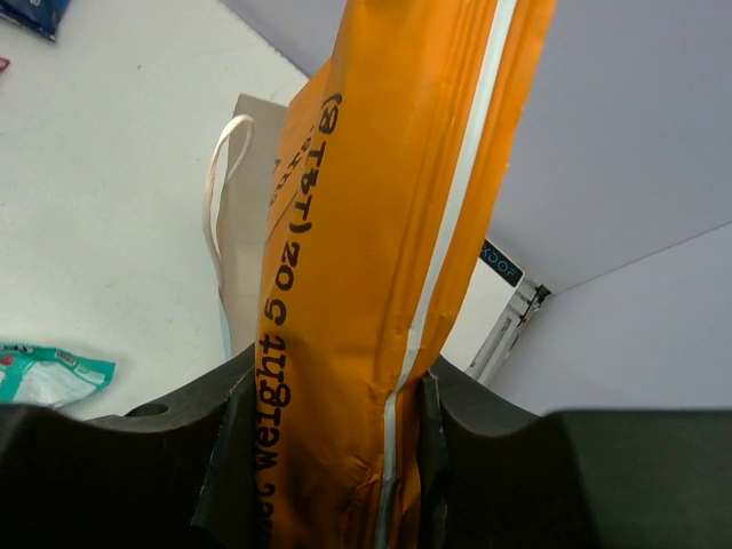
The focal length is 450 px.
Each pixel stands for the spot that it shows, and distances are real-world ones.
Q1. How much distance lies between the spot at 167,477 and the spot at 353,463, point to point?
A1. 3.9 cm.

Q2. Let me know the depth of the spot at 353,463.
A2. 8.3 cm.

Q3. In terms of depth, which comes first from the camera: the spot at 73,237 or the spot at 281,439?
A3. The spot at 281,439.

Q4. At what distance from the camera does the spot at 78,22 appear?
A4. 58.1 cm.

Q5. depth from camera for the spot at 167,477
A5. 5.3 cm.

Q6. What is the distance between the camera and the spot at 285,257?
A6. 7.8 cm.

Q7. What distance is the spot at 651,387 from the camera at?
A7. 39.1 cm.

